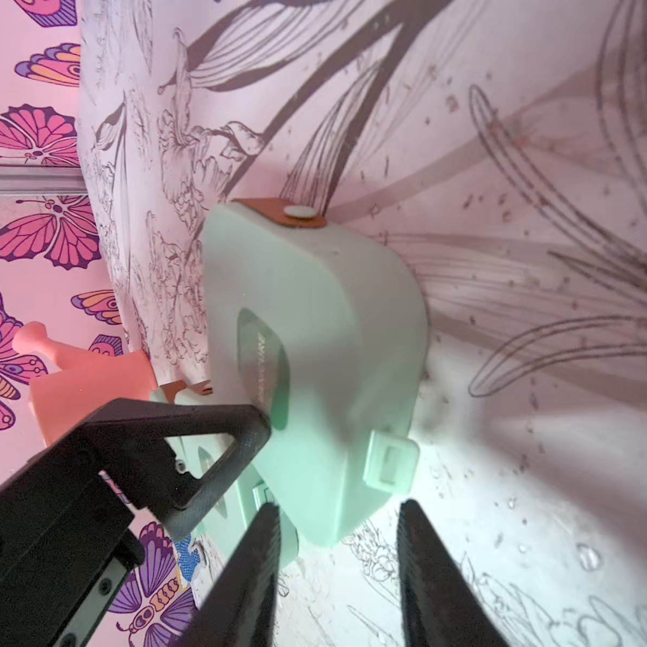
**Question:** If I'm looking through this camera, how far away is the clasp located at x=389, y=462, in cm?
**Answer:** 10.8

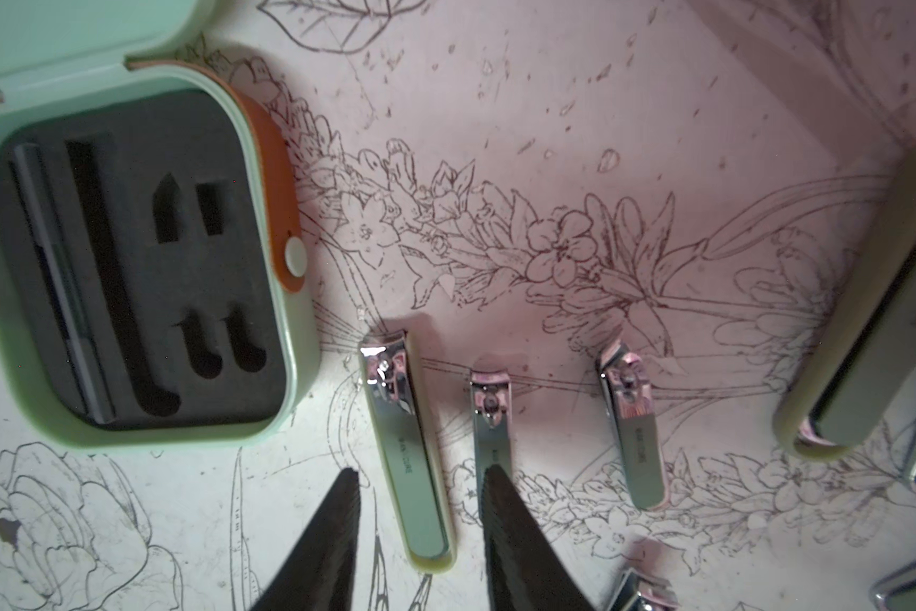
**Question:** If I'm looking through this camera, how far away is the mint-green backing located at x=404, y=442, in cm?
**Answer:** 11.8

